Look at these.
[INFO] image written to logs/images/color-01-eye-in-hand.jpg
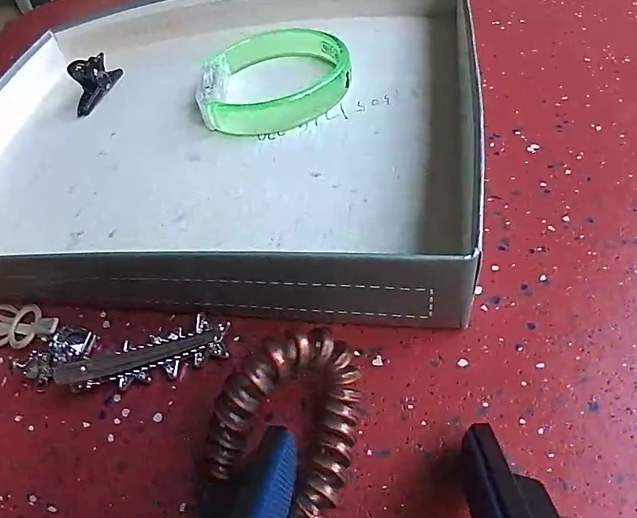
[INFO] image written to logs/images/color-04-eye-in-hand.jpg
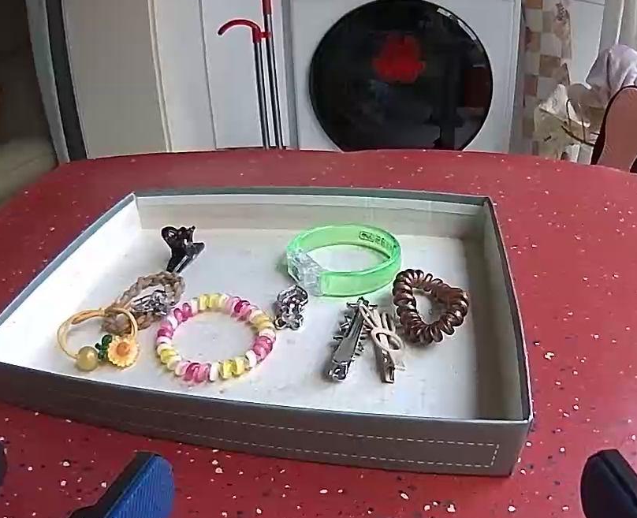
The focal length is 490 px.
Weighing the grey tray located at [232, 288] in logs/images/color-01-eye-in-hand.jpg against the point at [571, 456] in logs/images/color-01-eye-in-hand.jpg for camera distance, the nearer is the point at [571, 456] in logs/images/color-01-eye-in-hand.jpg.
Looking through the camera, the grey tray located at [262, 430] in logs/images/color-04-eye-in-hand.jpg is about 187 millimeters away.
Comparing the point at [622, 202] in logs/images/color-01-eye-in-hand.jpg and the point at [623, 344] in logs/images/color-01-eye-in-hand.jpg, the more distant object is the point at [622, 202] in logs/images/color-01-eye-in-hand.jpg.
